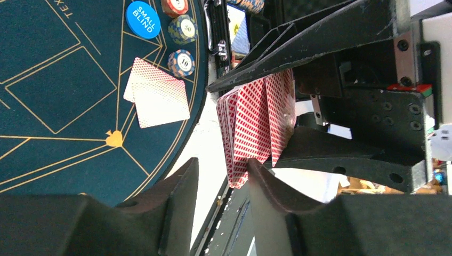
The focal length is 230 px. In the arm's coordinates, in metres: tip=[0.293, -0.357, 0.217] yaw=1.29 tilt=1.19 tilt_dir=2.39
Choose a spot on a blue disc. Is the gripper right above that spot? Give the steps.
Blue disc: at (142, 17)
Spot straight below the gripper: (105, 156)
Offset right in the image ≈ 0.033 m
Offset up in the image ≈ 0.193 m
Image right, in the arm's axes = (cos(yaw), sin(yaw)) = (cos(1.29), sin(1.29)) = (0.277, 0.961)
Image up, in the arm's axes = (-sin(yaw), cos(yaw)) = (-0.961, 0.277)
Move = offset right × image right + offset up × image up = 0.033 × (0.277, 0.961) + 0.193 × (-0.961, 0.277) = (-0.176, 0.085) m
Target = tip + move = (0.293, -0.357) + (-0.176, 0.085) = (0.117, -0.272) m
Length of the move = √((-0.176)² + 0.085²) = 0.195 m
Lined up (within 0.02 m)? 0.195 ≥ 0.02, so no
